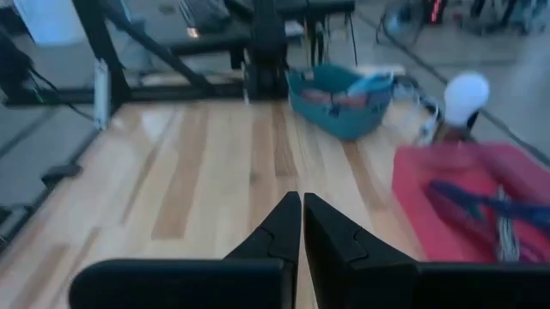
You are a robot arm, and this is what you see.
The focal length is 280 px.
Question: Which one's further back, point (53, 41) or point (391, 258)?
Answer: point (53, 41)

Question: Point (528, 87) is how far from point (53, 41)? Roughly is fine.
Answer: 213 inches

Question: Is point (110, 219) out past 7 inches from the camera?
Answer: yes

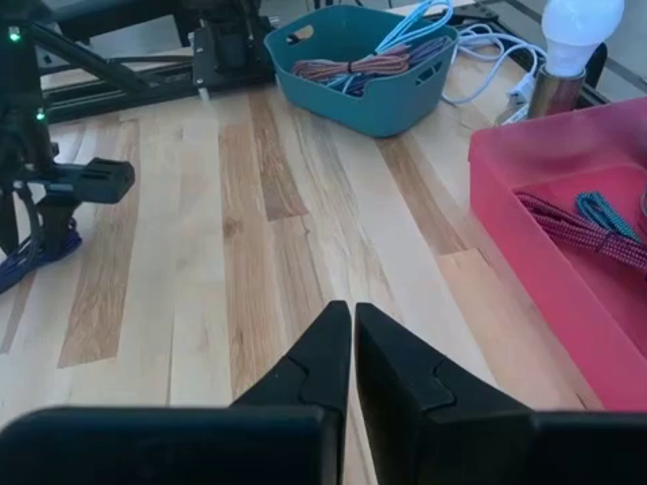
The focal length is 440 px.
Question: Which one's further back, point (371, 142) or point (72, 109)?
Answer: point (72, 109)

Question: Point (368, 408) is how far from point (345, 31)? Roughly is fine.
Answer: 23 inches

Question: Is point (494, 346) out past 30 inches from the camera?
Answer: no

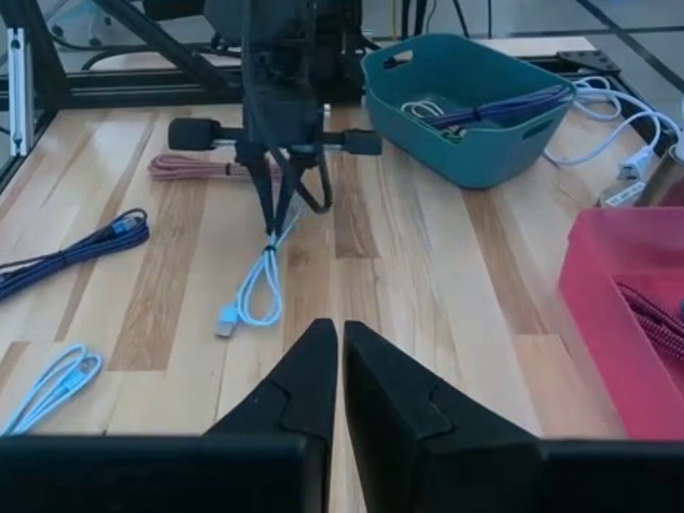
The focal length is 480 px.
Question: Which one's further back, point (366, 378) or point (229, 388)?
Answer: point (229, 388)

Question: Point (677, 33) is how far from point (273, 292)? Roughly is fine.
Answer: 141 inches

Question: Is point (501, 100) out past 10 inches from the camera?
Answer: yes

